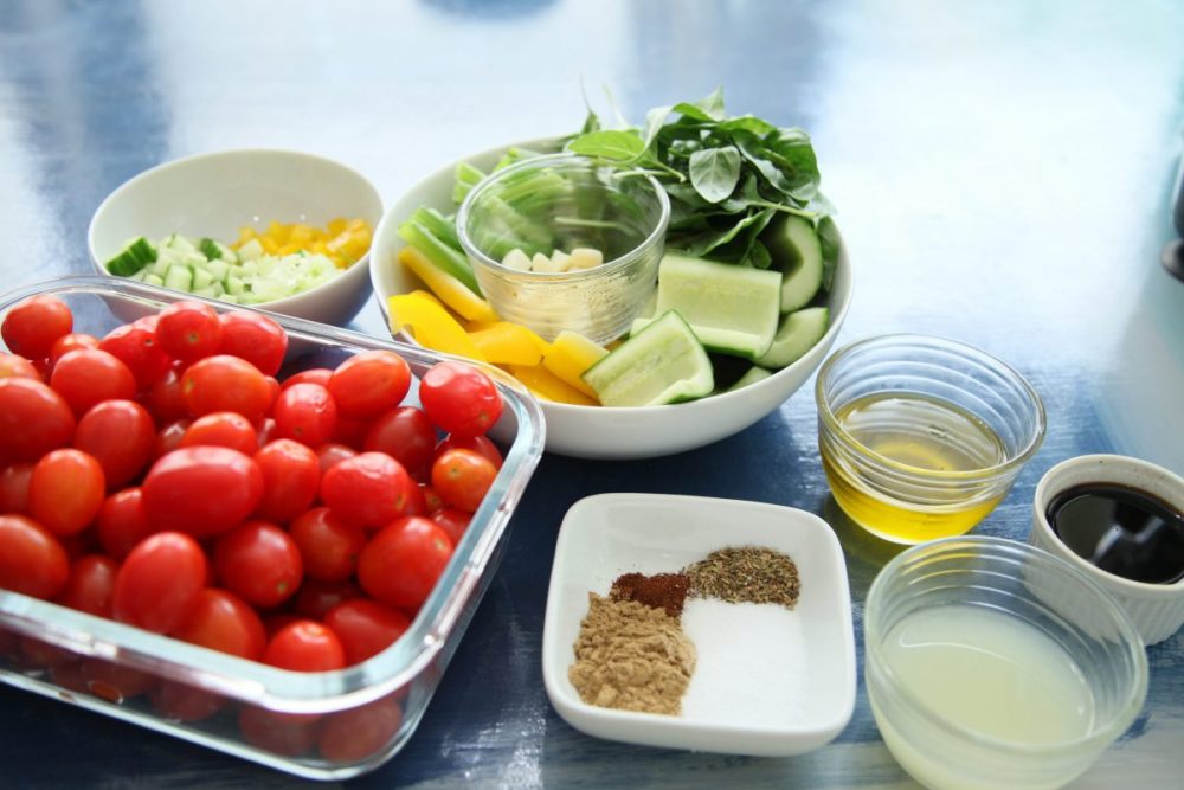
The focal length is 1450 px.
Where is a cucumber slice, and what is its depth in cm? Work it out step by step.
Location: (654, 367)
Opposite edges: (589, 385), (706, 352)
Size in pixels = sqrt((706 - 589)^2 + (385 - 352)^2) = 122 px
Real size: about 4.6 cm
Depth = focal length * real size / size in pixels = 1450 * 4.6 / 122 = 54.7 cm
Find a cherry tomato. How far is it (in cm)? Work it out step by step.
Location: (203, 489)
Opposite edges: (143, 496), (262, 481)
Size in pixels = sqrt((262 - 143)^2 + (496 - 481)^2) = 120 px
Real size: about 3.7 cm
Depth = focal length * real size / size in pixels = 1450 * 3.7 / 120 = 44.7 cm
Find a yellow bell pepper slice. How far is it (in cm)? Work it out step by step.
Location: (448, 287)
Opposite edges: (399, 250), (495, 320)
Size in pixels = sqrt((495 - 399)^2 + (320 - 250)^2) = 119 px
Real size: about 4.9 cm
Depth = focal length * real size / size in pixels = 1450 * 4.9 / 119 = 59.7 cm
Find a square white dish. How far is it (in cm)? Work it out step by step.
Location: (751, 641)
Opposite edges: (557, 546), (853, 695)
Size in pixels = sqrt((853 - 557)^2 + (695 - 546)^2) = 331 px
Real size: about 11.4 cm
Depth = focal length * real size / size in pixels = 1450 * 11.4 / 331 = 49.9 cm
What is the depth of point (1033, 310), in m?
0.658
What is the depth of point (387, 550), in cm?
45.6
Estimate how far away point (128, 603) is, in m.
0.434
